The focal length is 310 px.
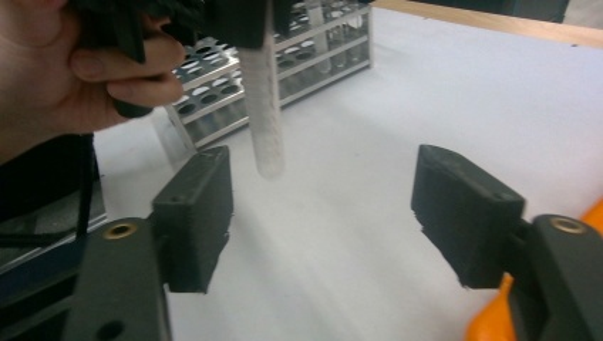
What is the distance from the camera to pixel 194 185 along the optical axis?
7.6cm

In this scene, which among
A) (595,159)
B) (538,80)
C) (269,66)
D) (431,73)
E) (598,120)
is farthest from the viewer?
(431,73)

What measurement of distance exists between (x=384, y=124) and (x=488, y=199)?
0.24 meters

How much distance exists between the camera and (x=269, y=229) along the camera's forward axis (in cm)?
23.2

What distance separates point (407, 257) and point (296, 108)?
8.24 inches

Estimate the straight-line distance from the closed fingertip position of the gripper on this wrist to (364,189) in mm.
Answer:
138

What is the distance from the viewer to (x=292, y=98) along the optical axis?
1.135 feet

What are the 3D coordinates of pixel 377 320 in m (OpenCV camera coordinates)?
(0.043, 0.084, 0.171)

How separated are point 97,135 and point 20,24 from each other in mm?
278

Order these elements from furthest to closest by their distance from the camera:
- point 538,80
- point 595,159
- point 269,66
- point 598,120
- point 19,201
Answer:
point 19,201
point 538,80
point 598,120
point 595,159
point 269,66

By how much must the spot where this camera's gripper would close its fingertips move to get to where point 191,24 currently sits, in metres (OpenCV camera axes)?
(-0.053, -0.065, 0.012)

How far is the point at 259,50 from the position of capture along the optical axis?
0.12 metres

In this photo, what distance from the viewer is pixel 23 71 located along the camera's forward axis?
0.549 feet

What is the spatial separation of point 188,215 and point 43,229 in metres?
1.52

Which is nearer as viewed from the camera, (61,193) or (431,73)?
(431,73)

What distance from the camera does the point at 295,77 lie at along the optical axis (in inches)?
13.66

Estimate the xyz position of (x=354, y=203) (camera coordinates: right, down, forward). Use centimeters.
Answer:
(4.1, 2.5, 23.4)

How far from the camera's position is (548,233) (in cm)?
6.4

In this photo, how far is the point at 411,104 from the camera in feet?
1.03

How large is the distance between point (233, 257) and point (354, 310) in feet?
0.30

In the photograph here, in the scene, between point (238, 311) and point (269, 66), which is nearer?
point (269, 66)

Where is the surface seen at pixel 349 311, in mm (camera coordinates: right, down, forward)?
(28, 82, 177)

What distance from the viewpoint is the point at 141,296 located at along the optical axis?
52 millimetres

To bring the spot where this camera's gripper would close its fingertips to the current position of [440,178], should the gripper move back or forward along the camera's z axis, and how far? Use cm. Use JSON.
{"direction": "back", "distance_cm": 2.5}

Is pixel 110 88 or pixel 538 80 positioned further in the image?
pixel 538 80

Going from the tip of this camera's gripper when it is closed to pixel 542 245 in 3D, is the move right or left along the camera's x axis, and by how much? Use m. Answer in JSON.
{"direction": "right", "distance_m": 0.040}

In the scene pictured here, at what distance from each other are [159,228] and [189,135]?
25.6 cm
